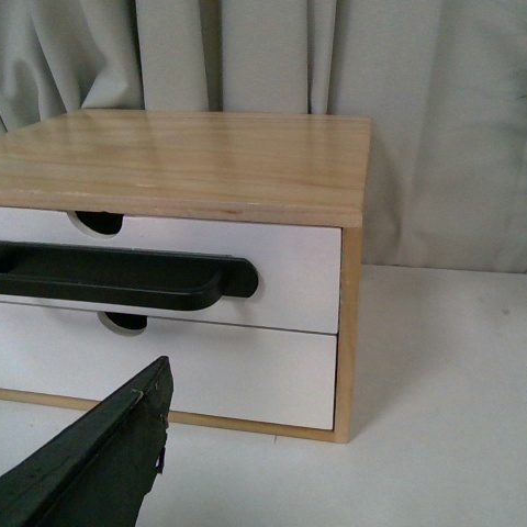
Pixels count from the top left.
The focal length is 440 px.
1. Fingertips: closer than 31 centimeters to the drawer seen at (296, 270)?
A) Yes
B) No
A
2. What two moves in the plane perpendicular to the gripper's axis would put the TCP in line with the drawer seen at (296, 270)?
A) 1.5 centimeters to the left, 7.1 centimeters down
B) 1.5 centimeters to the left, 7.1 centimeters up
A
